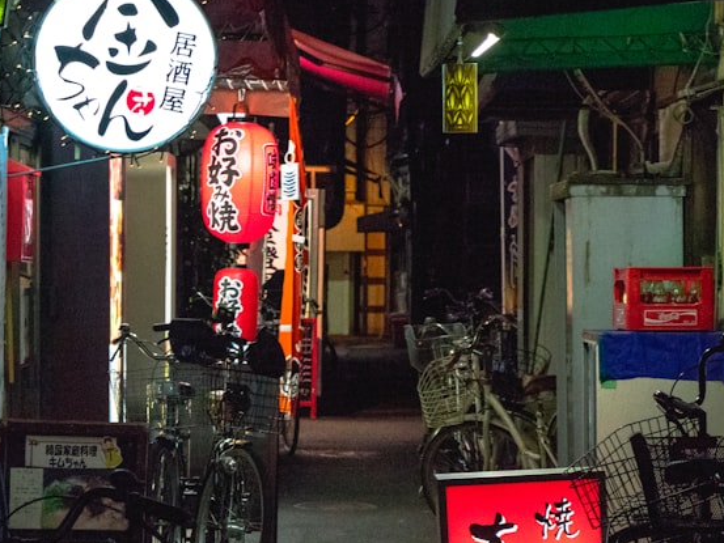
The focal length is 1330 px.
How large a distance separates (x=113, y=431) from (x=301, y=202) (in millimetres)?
12837

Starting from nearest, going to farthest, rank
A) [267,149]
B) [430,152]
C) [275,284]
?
[267,149]
[275,284]
[430,152]

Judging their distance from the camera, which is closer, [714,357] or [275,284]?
[714,357]

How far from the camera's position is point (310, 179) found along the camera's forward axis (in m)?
27.1

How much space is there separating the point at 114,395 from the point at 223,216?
175 inches

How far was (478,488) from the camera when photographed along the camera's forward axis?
6760 mm

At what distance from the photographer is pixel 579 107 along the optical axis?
54.3 feet

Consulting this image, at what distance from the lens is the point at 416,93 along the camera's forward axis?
34.9m

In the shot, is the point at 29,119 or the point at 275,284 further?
the point at 275,284

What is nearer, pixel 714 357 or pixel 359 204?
pixel 714 357

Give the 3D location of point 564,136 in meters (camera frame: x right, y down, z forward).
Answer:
(2.79, -1.85, 18.33)

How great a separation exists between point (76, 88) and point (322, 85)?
35.3 feet

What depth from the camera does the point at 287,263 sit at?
733 inches

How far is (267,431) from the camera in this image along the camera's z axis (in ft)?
33.2

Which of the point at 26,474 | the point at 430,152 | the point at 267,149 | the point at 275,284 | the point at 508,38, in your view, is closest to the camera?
the point at 26,474

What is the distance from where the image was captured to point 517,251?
69.5 feet

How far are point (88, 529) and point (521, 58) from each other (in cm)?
714

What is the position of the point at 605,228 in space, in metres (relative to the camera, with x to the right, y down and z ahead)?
(2.15, -0.38, 11.76)

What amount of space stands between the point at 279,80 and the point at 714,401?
6026 mm

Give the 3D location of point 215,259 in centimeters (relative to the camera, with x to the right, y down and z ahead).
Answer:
(-216, -17, 1959)

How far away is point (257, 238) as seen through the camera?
663 inches

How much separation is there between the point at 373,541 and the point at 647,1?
6.19m

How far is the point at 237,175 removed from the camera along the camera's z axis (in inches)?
650
